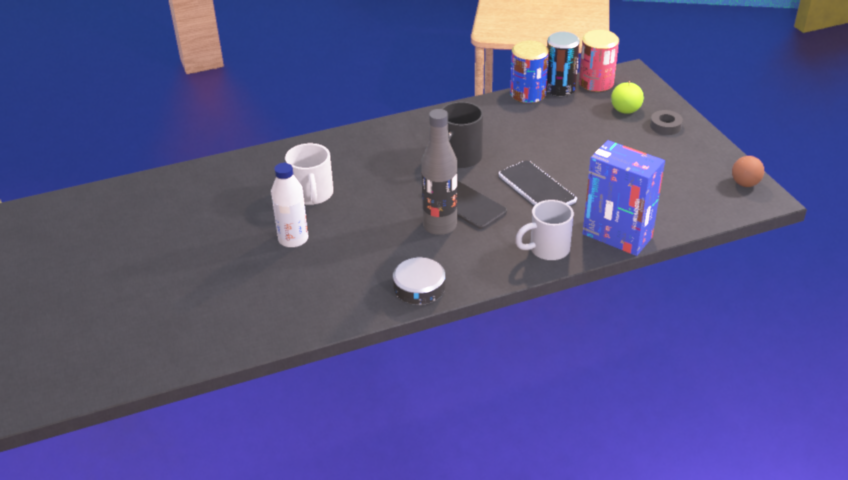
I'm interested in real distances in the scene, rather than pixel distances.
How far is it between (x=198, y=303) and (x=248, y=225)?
0.21m

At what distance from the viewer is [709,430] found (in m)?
2.56

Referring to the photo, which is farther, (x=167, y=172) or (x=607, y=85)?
(x=607, y=85)

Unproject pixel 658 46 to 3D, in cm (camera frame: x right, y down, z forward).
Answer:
(95.5, -78.8, 408.5)

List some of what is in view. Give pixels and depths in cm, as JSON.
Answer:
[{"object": "can", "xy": [598, 60], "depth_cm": 206.2}, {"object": "mug", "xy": [315, 176], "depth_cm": 179.9}]

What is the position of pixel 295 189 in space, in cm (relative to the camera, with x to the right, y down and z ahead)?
(-21.5, -8.5, 168.0)

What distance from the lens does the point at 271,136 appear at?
3.64 metres

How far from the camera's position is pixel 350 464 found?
250.4cm

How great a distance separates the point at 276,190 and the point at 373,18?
2.78 meters

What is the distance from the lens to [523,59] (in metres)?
2.02

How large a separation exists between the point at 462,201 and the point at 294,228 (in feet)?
1.03

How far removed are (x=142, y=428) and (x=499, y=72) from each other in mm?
2048

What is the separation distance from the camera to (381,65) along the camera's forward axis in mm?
4013

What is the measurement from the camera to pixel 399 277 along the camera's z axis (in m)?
1.62

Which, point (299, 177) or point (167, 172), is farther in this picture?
point (167, 172)

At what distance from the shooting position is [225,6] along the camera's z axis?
14.555 feet

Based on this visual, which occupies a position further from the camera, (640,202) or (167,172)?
(167,172)

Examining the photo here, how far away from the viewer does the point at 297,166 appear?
1.86 m
